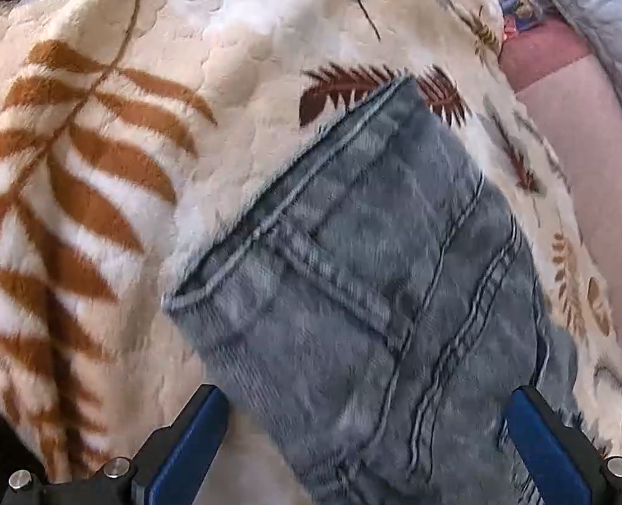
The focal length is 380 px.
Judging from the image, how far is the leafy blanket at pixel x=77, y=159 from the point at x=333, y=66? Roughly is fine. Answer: About 14cm.
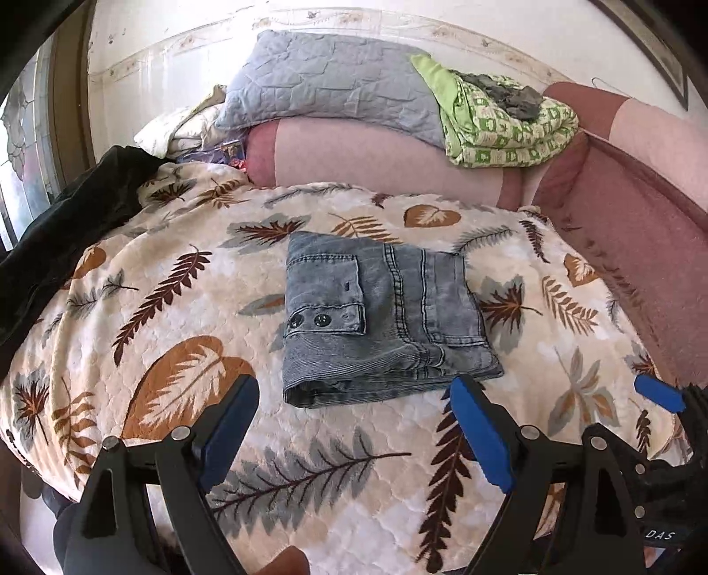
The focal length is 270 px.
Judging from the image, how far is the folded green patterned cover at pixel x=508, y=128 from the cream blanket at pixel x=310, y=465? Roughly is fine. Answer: About 69cm.
